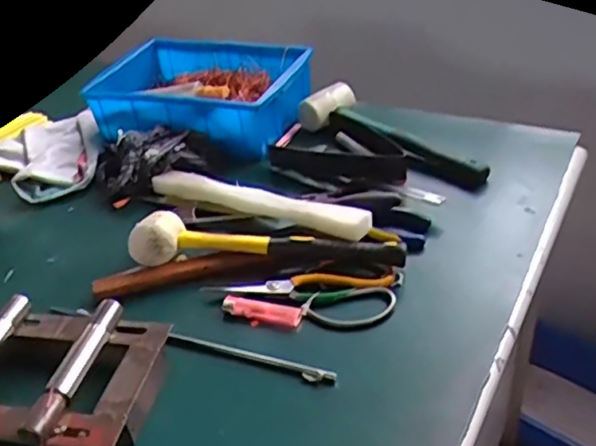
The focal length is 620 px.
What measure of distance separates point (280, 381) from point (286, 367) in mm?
15

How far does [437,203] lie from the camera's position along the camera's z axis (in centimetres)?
68.7

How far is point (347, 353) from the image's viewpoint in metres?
0.552

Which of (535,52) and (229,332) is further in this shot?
(535,52)

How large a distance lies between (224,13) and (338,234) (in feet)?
4.071

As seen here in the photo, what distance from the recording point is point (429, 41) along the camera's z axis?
112.4 centimetres

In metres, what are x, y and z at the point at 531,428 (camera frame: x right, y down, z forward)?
(0.449, 0.395, 1.191)

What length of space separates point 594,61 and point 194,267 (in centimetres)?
45.7

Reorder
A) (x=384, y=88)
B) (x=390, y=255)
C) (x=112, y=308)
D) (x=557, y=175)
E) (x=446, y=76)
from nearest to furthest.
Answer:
(x=112, y=308) < (x=390, y=255) < (x=557, y=175) < (x=446, y=76) < (x=384, y=88)

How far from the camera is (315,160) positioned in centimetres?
81.0

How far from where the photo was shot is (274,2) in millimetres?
1548

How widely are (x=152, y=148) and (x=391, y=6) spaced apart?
2.057 feet

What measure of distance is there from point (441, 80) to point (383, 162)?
48.1 cm

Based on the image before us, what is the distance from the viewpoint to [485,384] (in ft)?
1.708

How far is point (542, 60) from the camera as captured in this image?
78.1 centimetres

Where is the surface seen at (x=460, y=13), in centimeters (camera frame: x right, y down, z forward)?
(25.7, -33.3, 98.1)

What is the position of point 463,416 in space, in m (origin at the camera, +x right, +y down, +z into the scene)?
(0.132, 0.155, 0.493)

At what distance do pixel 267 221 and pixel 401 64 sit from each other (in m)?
0.674

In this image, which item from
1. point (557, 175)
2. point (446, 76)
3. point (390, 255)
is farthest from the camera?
point (446, 76)

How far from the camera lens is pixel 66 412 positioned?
19.17 inches

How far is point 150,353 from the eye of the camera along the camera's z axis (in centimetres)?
52.9

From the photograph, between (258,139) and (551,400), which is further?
(551,400)

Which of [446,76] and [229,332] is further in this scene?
[446,76]
